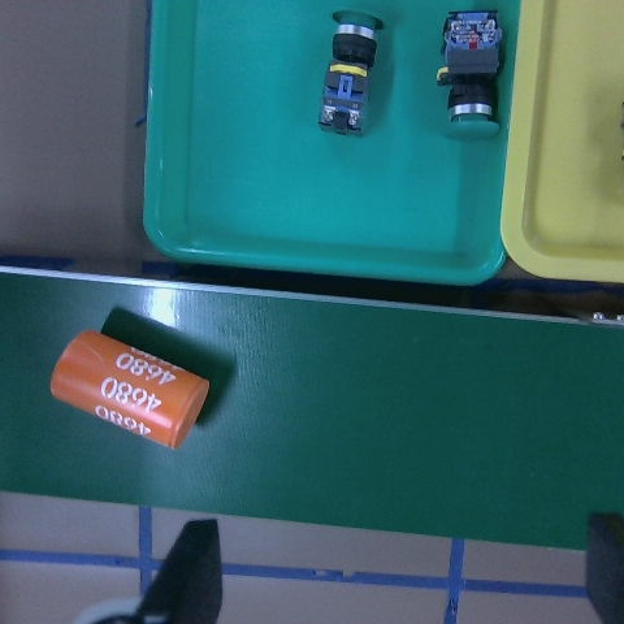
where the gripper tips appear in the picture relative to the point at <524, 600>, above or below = Above
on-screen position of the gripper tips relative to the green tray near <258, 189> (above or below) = Below
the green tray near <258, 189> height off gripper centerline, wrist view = Up 4.5 inches
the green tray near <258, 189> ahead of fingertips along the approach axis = 11.4 inches
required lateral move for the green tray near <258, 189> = Left
